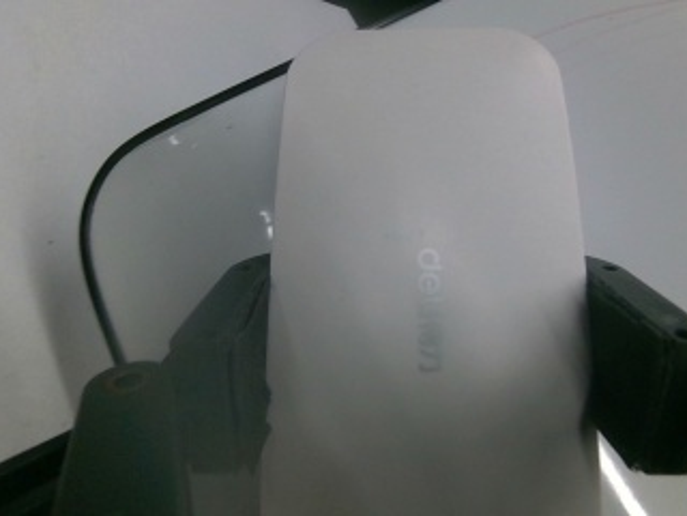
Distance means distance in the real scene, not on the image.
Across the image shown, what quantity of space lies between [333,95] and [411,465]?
2.83 inches

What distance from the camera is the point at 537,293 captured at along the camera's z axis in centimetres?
8.2

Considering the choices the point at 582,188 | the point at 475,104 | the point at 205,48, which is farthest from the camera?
the point at 205,48

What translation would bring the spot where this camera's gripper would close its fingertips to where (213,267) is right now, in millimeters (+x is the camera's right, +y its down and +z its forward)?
(-50, -4, 10)

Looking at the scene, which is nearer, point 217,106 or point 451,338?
point 451,338

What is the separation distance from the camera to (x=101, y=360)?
0.144m

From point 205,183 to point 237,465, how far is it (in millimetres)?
78

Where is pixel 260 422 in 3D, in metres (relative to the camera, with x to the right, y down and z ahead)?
(-0.014, 0.028, 0.080)

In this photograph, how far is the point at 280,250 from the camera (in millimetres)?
89

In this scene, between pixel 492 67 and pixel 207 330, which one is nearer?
pixel 207 330

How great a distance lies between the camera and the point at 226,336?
0.070m

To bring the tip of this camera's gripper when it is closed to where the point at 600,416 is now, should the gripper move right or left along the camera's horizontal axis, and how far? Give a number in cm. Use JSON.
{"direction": "right", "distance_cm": 2.7}

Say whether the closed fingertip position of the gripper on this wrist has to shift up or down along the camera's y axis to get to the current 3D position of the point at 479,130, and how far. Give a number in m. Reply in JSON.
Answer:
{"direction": "up", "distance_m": 0.032}

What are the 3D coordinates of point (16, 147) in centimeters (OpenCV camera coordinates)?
(-10.8, -3.6, 16.1)

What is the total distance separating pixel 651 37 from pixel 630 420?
10.8cm

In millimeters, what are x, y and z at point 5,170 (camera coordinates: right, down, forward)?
(-107, -28, 155)

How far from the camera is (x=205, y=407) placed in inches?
2.66

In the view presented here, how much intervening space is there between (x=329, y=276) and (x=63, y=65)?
16.6cm

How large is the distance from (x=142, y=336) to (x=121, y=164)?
0.047m

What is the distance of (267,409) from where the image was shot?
8.4 centimetres

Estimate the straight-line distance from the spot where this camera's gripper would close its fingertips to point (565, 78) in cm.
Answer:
7.1

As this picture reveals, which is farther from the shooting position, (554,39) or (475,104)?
(554,39)

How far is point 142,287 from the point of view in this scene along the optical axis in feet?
0.401

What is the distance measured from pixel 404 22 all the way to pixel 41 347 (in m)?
0.133

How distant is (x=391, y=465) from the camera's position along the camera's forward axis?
0.079 m

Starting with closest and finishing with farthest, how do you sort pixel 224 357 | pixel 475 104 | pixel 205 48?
pixel 224 357 → pixel 475 104 → pixel 205 48

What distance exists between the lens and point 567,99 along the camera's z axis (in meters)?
0.121
